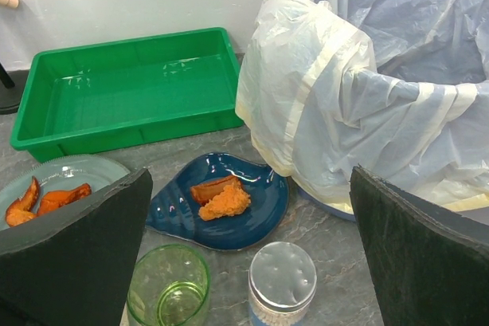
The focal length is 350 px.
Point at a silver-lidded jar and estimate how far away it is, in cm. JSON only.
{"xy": [283, 274], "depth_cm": 29.0}
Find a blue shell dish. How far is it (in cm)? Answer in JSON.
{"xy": [227, 233], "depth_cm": 46.2}
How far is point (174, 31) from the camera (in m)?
0.712
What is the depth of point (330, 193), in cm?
39.6
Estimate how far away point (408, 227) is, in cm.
9.4
